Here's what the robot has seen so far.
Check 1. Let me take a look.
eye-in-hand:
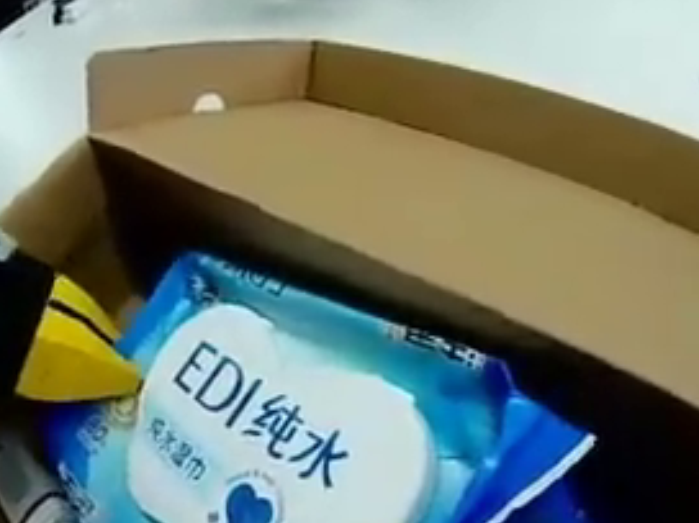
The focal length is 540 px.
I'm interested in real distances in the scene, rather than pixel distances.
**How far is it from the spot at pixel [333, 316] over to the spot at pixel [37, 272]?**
approximately 117 millimeters

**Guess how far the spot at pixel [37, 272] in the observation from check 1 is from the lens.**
approximately 181 millimeters

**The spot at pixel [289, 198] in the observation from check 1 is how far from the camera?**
approximately 166 millimeters

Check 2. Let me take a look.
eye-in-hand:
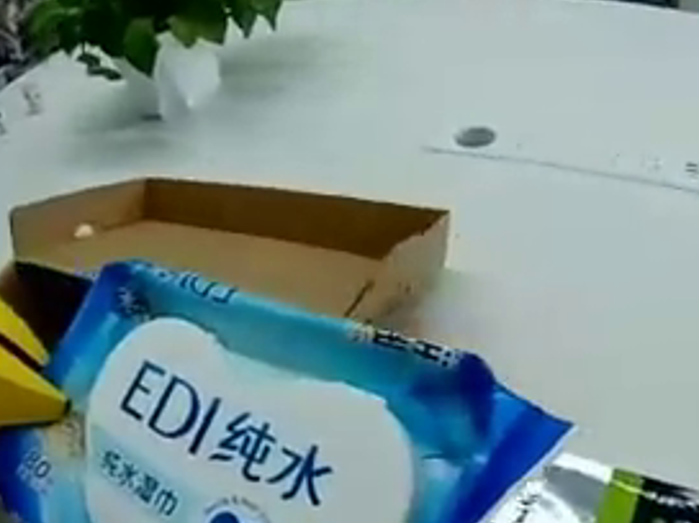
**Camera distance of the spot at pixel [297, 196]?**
approximately 411 millimeters

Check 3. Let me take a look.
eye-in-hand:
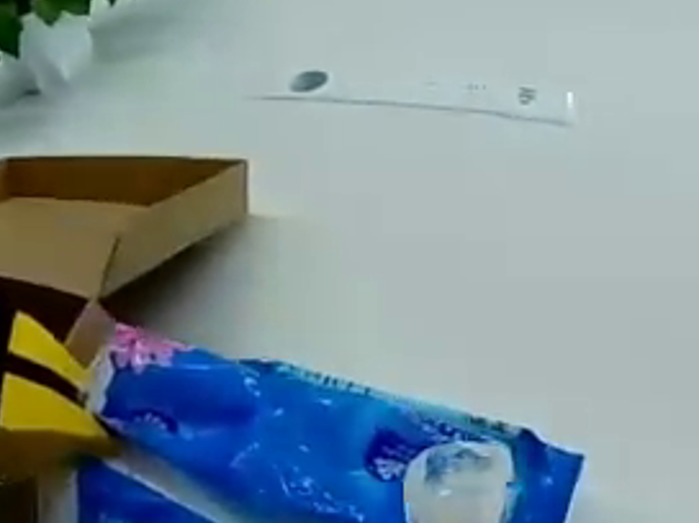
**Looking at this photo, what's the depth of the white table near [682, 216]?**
approximately 328 millimeters

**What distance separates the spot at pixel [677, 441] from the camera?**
approximately 230 millimeters

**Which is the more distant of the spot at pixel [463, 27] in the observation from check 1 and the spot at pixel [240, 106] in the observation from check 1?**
the spot at pixel [463, 27] in the observation from check 1

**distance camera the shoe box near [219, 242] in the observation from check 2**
approximately 416 millimeters

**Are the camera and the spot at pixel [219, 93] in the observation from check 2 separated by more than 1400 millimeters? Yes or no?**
no

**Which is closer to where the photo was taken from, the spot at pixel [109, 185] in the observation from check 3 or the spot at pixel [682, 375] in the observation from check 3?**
the spot at pixel [682, 375] in the observation from check 3

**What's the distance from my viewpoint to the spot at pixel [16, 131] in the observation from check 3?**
approximately 628 millimeters

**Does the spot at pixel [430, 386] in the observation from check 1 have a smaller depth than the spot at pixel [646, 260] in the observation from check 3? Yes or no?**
yes

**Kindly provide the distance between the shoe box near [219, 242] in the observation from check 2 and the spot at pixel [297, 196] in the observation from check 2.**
approximately 70 millimeters

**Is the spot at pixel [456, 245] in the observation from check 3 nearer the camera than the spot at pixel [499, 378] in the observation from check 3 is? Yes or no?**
no

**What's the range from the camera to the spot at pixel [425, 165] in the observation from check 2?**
approximately 494 millimeters

